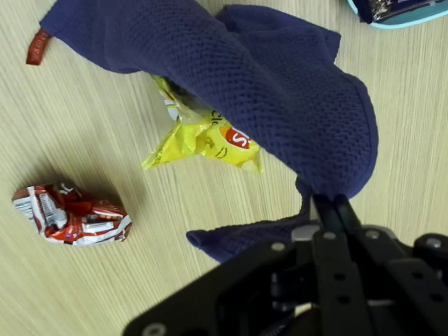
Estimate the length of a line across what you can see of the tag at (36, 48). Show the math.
Real size ≈ 4.0 cm
Opposite edges: (30, 65), (44, 30)
Apparent size = √((44 − 30)² + (65 − 30)²) = 38 px
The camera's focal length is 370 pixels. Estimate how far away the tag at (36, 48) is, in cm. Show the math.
Distance = focal length × real size ÷ apparent size = 370 × 4.0 ÷ 38 = 38.9 cm
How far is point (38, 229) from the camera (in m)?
0.440
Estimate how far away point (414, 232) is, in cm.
63.5
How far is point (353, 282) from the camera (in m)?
0.095
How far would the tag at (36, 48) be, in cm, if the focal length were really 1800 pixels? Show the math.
Distance = focal length × real size ÷ apparent size = 1800 × 4.0 ÷ 38 = 189.5 cm
